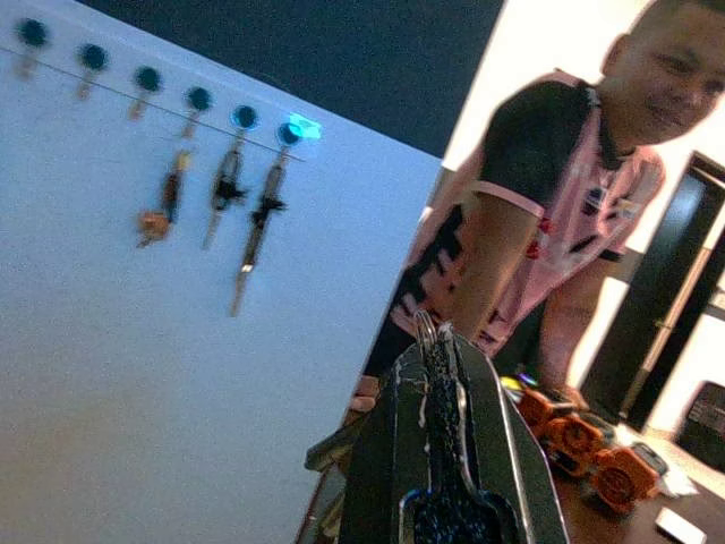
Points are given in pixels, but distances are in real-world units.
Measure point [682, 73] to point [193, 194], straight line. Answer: 0.65 metres
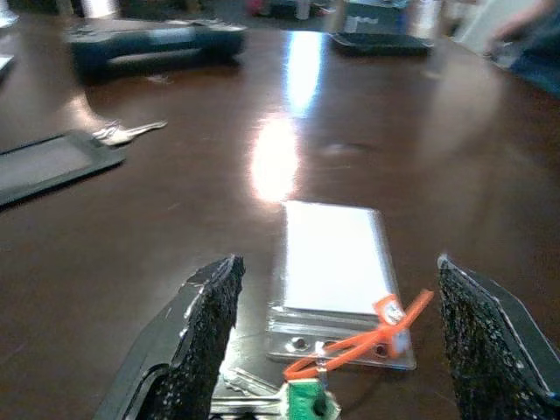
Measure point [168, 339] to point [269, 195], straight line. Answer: 0.16 metres
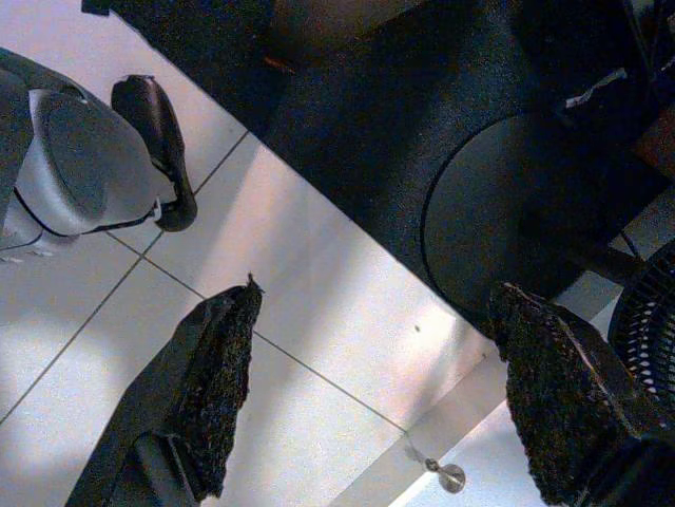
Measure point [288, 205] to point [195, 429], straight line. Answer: 0.59 metres
